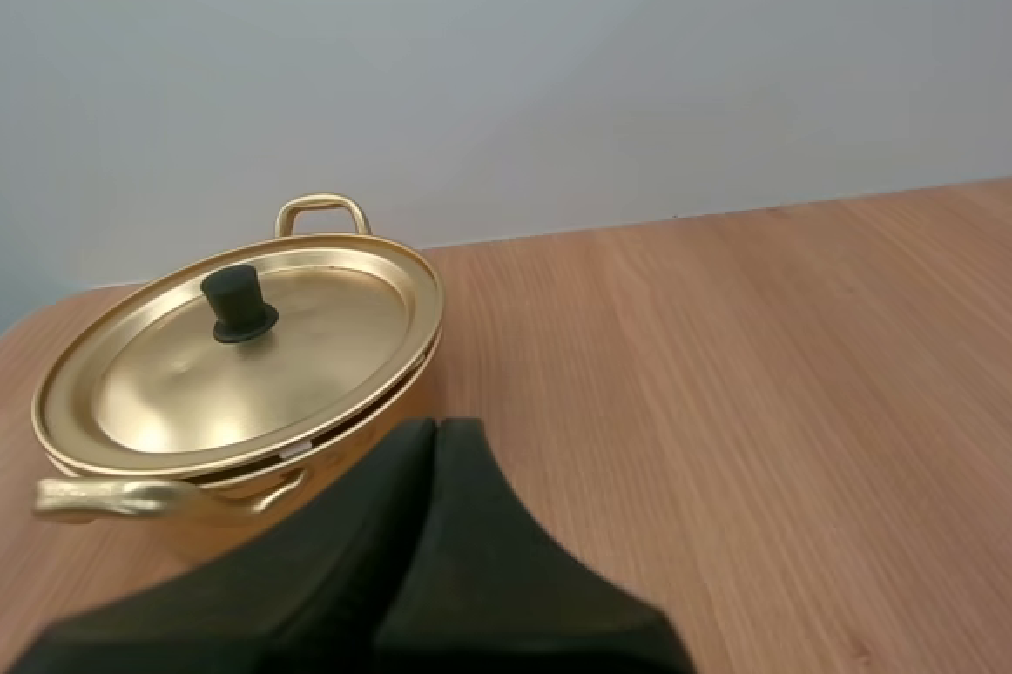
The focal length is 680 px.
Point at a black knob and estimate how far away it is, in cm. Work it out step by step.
Position in the image: (237, 303)
Edge pixels: (231, 267), (249, 340)
Size in pixels = sqrt((249 - 231)^2 + (340 - 267)^2) = 75 px
True size ≈ 3.0 cm
Depth = focal length * true size / size in pixels = 680 * 3.0 / 75 = 27.2 cm
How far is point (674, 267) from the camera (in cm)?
43.9
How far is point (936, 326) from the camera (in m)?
0.356
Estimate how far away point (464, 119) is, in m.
0.455
